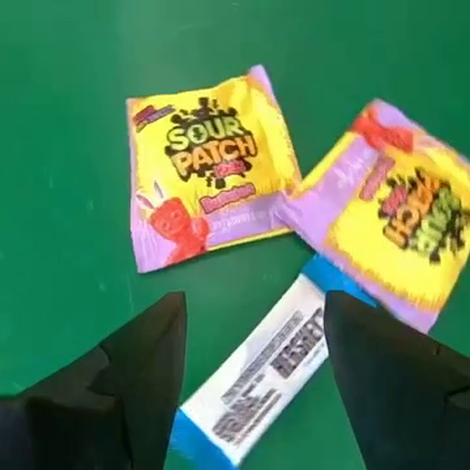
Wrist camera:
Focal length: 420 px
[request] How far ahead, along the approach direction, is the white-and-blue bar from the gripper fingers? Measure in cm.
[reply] 3.9
